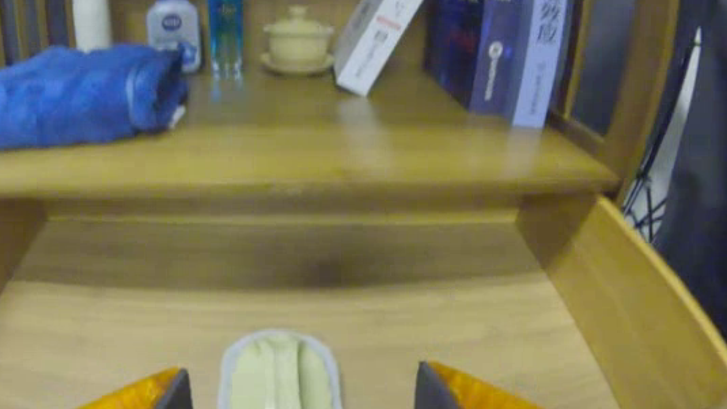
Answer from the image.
Can you estimate how far the saucer at (298, 69) is from the rolled blue towel at (78, 95) (cm)? Just the number.
Answer:
24.4
Can you estimate how far the spot at (498, 63) is from the spot at (281, 203) (cm)? Just the number.
Answer:
25.0
Can you estimate how far the white pump bottle at (90, 3) is from the spot at (336, 205) (cm)? Just the number.
Answer:
37.0
Can you estimate how far the spot at (50, 396) is from the spot at (269, 60) (cm)? Just the number.
Answer:
41.8
